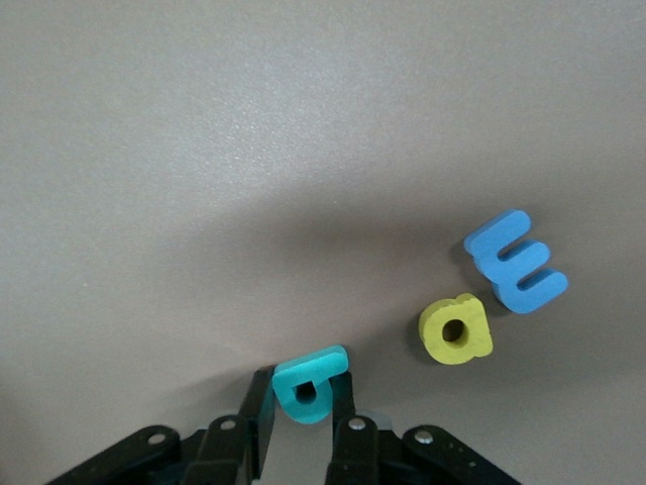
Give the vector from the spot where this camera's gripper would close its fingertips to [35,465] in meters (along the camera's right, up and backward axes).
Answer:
(-0.114, -0.031, -0.003)

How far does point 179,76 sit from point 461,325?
14.1 cm

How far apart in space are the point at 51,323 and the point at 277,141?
116 mm

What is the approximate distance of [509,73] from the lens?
0.449ft

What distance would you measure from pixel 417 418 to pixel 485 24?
0.15 m

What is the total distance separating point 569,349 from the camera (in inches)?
6.04

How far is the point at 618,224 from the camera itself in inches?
5.70

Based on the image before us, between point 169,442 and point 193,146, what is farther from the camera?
point 193,146

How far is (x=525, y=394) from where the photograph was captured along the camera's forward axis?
0.515 ft

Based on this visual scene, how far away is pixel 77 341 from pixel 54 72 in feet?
0.34

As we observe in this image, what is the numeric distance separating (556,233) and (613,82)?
56mm

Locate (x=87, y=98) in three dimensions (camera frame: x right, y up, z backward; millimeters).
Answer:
(-87, 54, -142)

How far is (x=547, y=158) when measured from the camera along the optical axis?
141 mm

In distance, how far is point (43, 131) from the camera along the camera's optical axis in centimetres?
14.4

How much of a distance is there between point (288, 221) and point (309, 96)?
46 millimetres

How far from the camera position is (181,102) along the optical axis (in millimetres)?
141

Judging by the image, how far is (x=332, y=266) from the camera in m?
0.15

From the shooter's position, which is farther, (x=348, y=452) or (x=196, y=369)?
(x=196, y=369)

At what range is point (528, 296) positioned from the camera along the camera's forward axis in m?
0.14

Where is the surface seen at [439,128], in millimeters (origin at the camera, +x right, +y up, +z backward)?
(41, 43, -141)

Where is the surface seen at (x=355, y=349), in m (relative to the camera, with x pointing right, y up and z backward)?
(0.012, -0.040, -0.155)

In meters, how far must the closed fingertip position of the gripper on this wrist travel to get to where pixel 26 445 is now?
0.12

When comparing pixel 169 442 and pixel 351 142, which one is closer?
pixel 169 442

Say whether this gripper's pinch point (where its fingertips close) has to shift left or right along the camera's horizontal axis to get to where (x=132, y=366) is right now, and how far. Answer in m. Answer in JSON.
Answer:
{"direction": "left", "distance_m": 0.069}

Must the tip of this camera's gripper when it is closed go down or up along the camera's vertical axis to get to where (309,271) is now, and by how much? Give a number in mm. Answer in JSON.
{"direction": "up", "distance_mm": 53}
